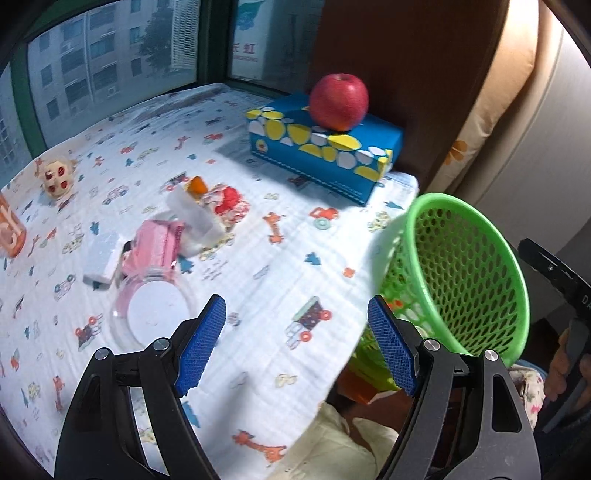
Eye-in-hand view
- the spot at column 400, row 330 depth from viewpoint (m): 0.081
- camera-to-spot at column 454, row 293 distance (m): 0.372
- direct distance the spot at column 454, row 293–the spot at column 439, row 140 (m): 0.297
